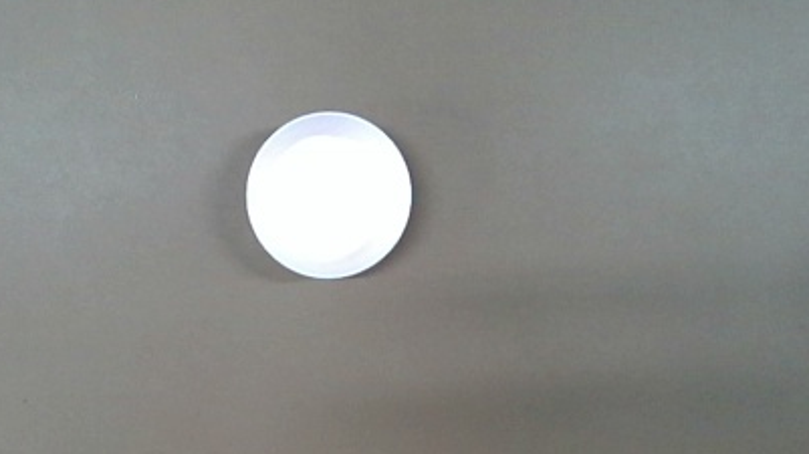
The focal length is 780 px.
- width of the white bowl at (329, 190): 122 millimetres
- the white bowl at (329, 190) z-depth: 601 millimetres
